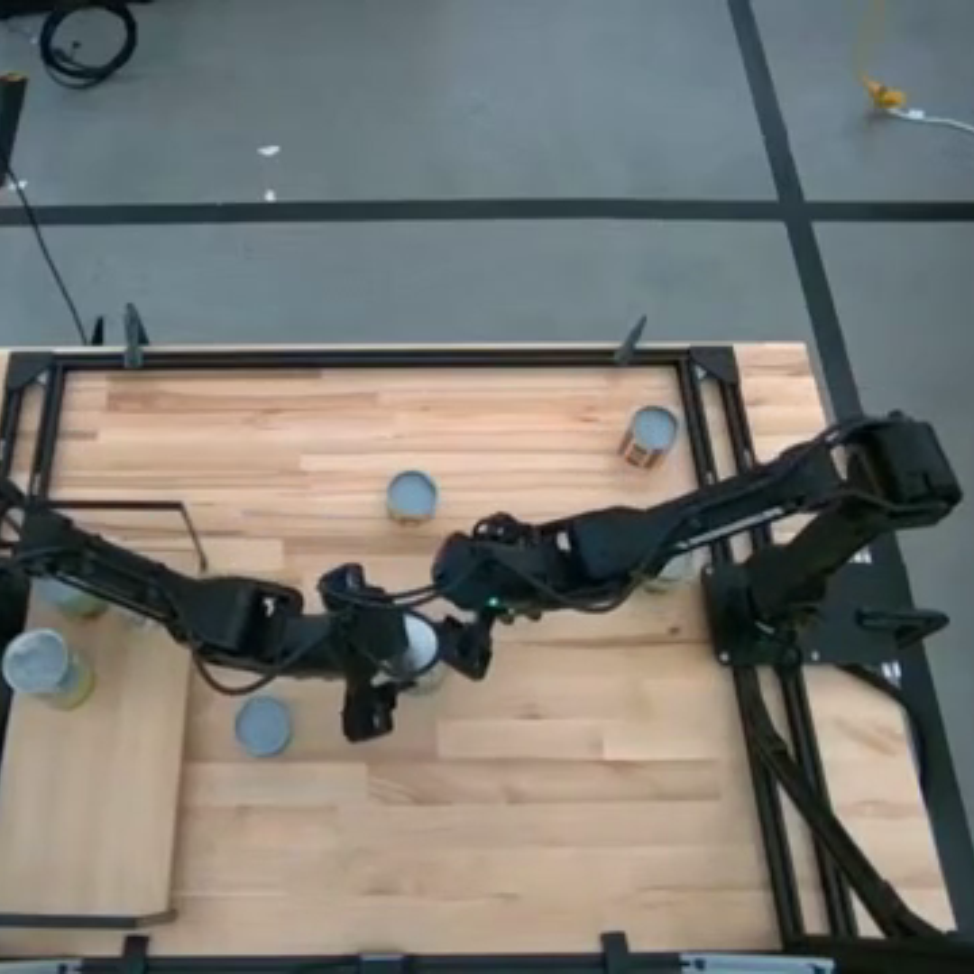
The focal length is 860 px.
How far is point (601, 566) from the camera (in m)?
0.756
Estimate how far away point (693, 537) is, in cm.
72.1
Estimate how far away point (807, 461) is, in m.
0.676
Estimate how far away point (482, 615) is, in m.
0.900
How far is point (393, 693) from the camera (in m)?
0.875
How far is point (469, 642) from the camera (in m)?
0.876
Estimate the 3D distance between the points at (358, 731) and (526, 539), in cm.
27.7
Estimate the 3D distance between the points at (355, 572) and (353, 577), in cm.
0.7
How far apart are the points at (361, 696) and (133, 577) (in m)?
0.278
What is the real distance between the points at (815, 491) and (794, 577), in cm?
23.8
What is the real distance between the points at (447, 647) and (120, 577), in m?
0.337
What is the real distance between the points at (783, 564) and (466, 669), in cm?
34.4
